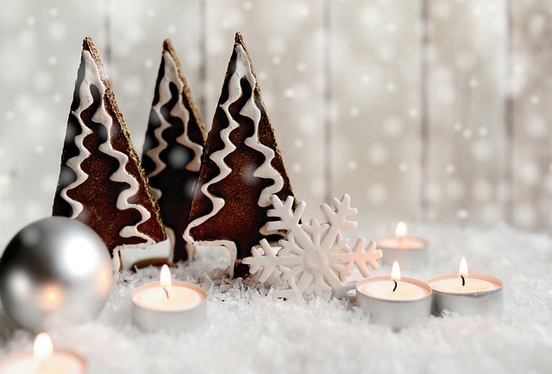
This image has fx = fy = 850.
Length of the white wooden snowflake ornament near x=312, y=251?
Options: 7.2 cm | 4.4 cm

7.2 cm

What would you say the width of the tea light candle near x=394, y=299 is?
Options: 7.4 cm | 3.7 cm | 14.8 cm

3.7 cm

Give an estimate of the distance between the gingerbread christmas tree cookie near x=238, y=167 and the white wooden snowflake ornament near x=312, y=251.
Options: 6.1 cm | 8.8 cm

6.1 cm

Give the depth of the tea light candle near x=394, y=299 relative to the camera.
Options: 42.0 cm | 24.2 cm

42.0 cm

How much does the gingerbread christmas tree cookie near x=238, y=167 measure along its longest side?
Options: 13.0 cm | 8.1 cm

13.0 cm

